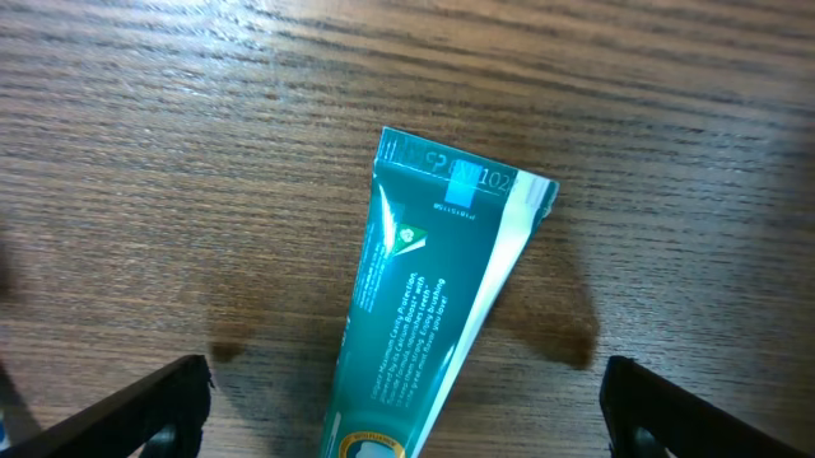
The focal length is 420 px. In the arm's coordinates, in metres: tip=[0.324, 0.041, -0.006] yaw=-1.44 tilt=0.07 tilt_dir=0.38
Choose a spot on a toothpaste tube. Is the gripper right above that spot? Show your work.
Toothpaste tube: at (425, 318)
Going straight down, the gripper lands at: (404, 376)
Gap right in the image ≈ 0.005 m
Gap up in the image ≈ 0.022 m
Image right, in the arm's axes = (cos(yaw), sin(yaw)) = (cos(-1.44), sin(-1.44)) = (0.130, -0.991)
Image up, in the arm's axes = (-sin(yaw), cos(yaw)) = (0.991, 0.130)
Move = gap right × image right + gap up × image up = 0.005 × (0.130, -0.991) + 0.022 × (0.991, 0.130) = (0.022, -0.002) m
Goal = tip + move = (0.324, 0.041) + (0.022, -0.002) = (0.346, 0.039) m
Length of the move = √(0.022² + (-0.002)²) = 0.022 m
Lined up (within 0.02 m)? 0.022 ≥ 0.02, so no
